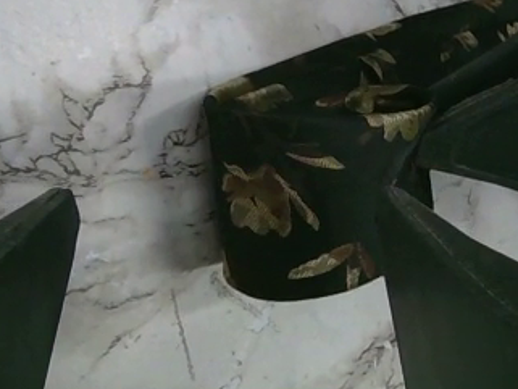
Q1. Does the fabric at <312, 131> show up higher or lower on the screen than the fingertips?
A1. The fabric at <312, 131> is higher in the picture.

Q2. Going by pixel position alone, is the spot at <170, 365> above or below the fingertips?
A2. In the shot, the spot at <170, 365> is below the fingertips.

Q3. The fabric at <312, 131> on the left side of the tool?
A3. No.

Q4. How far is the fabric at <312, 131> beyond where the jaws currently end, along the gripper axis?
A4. Looks like 3.1 centimeters.

